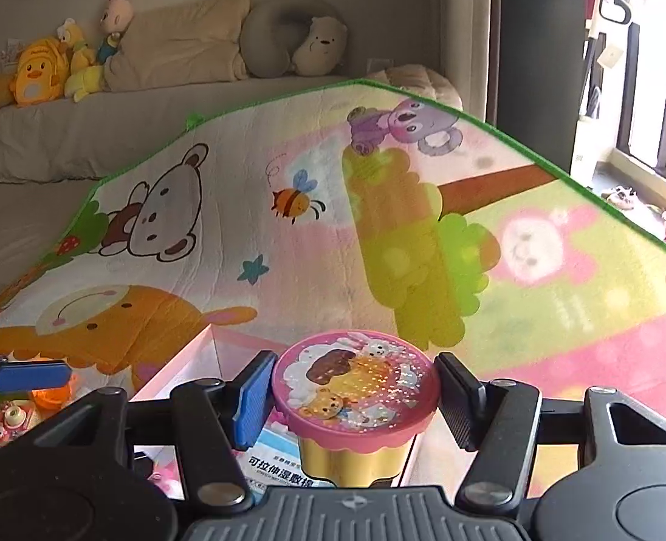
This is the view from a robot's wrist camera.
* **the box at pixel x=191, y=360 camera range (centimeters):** 37
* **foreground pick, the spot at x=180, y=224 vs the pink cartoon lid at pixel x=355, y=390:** pink cartoon lid at pixel x=355, y=390
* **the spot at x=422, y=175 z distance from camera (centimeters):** 52
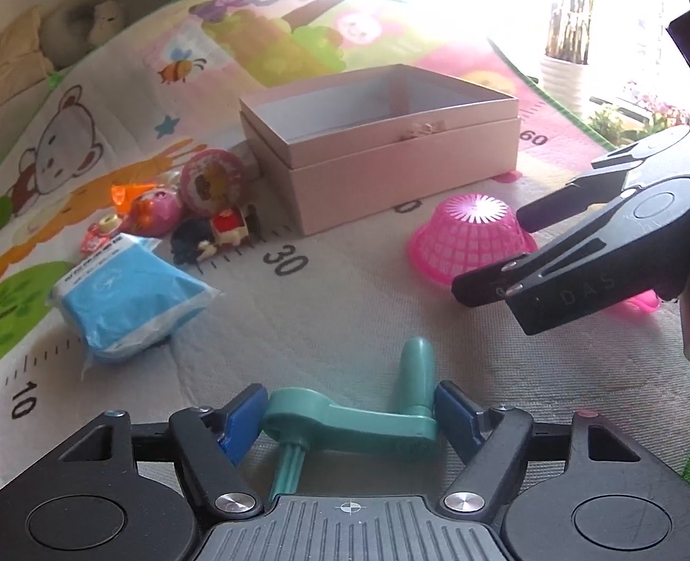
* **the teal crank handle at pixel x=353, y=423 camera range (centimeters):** 13
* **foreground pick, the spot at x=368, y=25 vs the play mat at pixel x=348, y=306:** play mat at pixel x=348, y=306
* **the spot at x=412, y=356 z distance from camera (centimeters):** 16
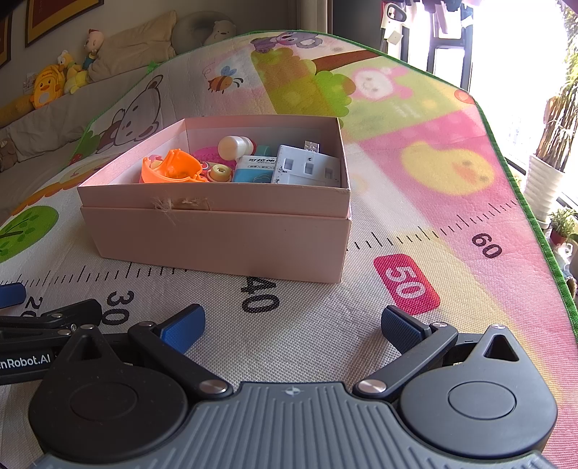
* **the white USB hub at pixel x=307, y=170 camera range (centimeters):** 19
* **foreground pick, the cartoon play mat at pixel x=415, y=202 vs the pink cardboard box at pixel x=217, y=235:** pink cardboard box
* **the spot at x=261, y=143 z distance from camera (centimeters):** 31
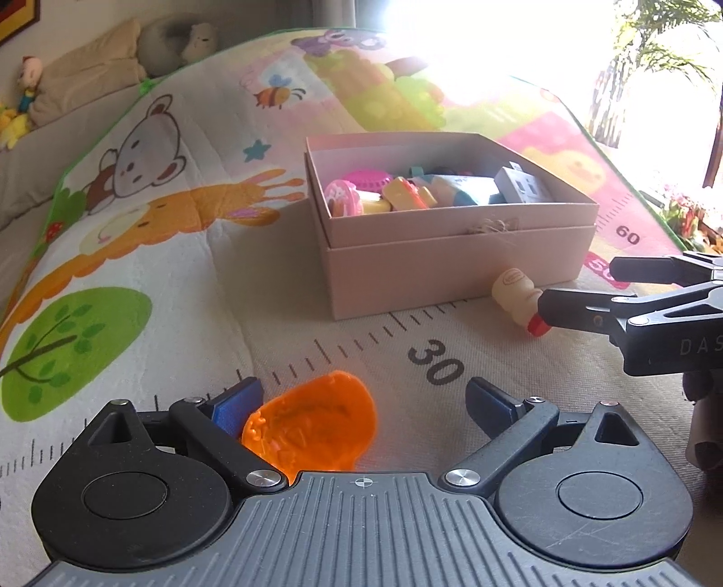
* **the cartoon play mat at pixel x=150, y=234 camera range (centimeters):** 30
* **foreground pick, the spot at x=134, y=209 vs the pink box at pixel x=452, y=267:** pink box at pixel x=452, y=267
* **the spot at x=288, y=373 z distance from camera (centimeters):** 18
